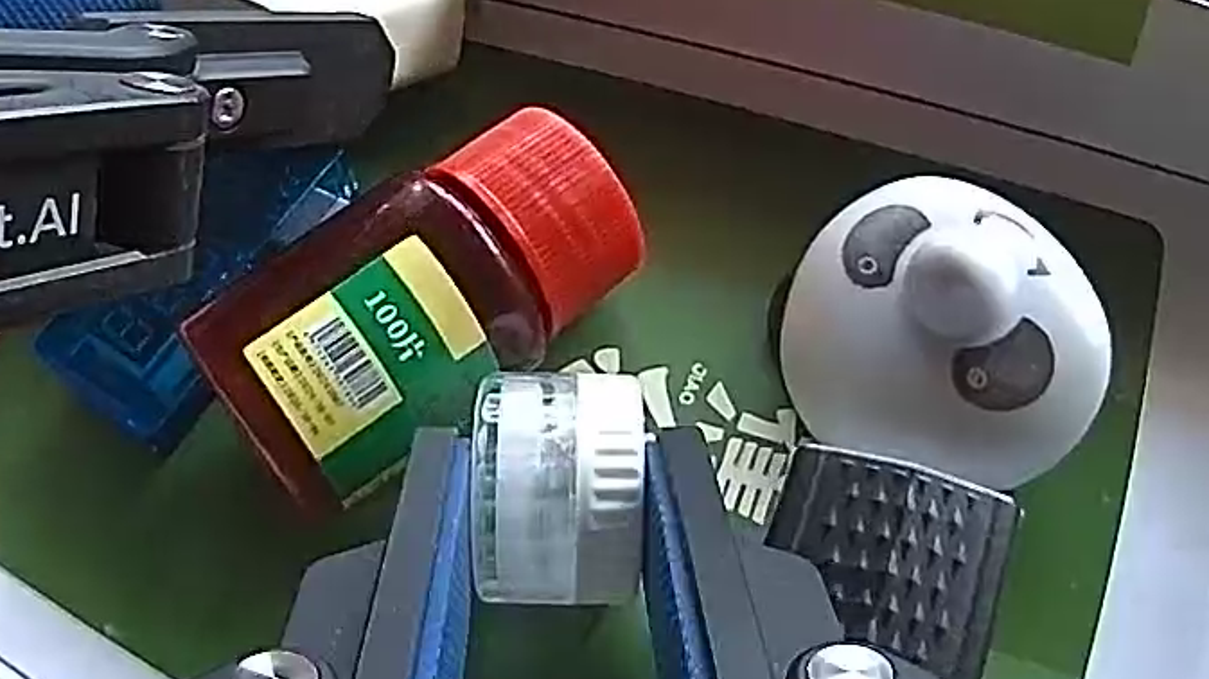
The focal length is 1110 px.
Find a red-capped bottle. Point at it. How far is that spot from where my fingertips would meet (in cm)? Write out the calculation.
Where the fingertips would meet: pixel (554, 490), depth ≈ 12.9 cm
Red-capped bottle: pixel (446, 273), depth ≈ 13.0 cm
Forward = object depth - fingertip depth = 13.0 - 12.9 = 0.1 cm
Right of the fingertips ≈ -1.3 cm
Down from the fingertips ≈ -2.6 cm
Distance = sqrt(forward^2 + right^2 + down^2) = sqrt(0.1^2 + (-1.3)^2 + (-2.6)^2) = 2.9 cm
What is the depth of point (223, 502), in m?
0.144
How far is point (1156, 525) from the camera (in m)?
0.126
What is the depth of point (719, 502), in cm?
10.3
